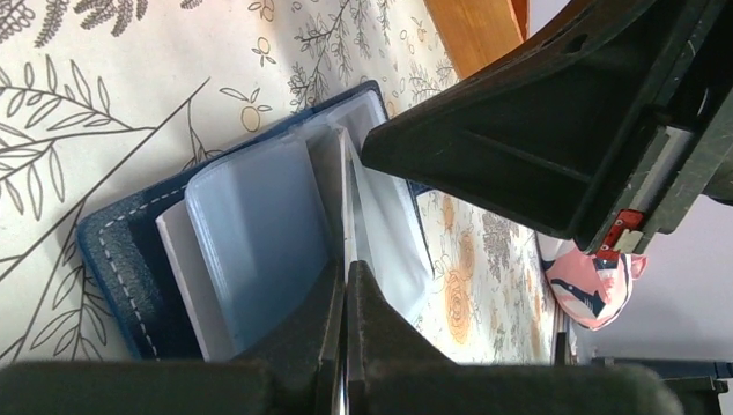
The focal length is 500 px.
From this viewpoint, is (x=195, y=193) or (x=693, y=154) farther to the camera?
(x=693, y=154)

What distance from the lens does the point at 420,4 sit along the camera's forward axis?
11.93 inches

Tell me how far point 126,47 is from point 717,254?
779 millimetres

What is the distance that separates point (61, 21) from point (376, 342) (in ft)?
0.301

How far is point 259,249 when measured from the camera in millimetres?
129

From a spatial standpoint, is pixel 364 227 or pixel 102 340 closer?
pixel 102 340

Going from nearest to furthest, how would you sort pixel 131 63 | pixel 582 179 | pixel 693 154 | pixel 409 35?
pixel 131 63
pixel 693 154
pixel 582 179
pixel 409 35

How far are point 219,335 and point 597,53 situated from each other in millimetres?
136

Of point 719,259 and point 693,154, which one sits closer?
point 693,154

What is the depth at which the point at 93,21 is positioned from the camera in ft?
0.353

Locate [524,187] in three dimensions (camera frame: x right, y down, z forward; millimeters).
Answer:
(58, -7, 183)

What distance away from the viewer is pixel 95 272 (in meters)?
0.097

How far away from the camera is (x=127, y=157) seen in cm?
11.2

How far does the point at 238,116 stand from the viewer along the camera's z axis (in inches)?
5.78

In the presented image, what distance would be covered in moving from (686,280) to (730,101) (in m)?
0.683

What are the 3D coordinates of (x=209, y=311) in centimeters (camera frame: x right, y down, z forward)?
(-3.5, 2.3, 11.1)

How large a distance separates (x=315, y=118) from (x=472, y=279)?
0.189m

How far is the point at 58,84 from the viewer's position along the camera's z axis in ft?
0.326

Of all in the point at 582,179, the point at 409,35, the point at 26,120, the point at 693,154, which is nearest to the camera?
the point at 26,120

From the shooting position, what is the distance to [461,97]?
0.170 m

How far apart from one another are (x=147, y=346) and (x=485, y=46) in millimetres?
292

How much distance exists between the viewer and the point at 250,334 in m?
0.121

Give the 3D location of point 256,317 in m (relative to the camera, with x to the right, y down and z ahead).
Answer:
(-0.028, 0.027, 0.124)
